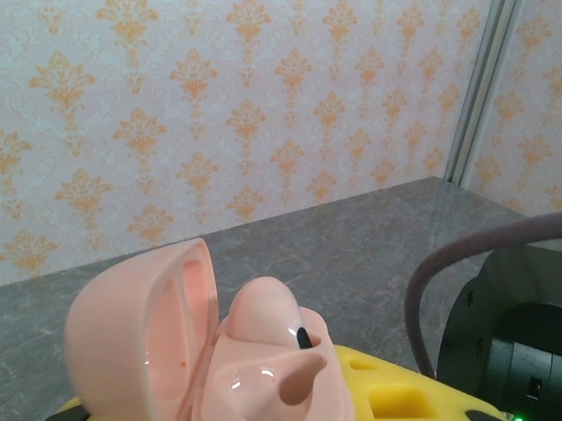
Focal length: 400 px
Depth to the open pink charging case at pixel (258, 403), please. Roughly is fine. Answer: Approximately 6 cm
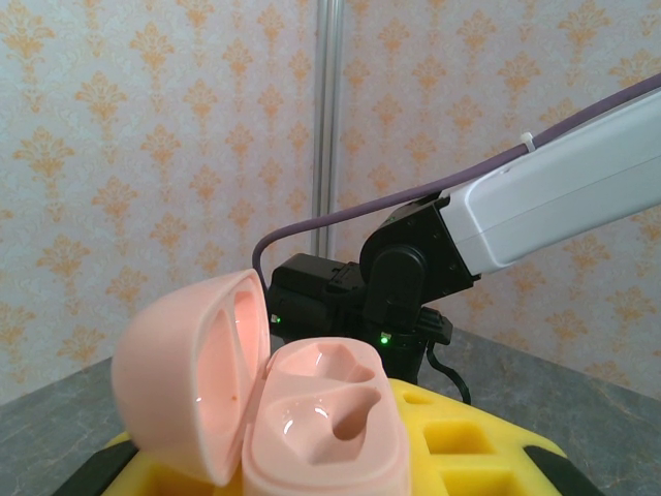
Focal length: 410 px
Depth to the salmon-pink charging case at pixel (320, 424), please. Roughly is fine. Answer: Approximately 6 cm
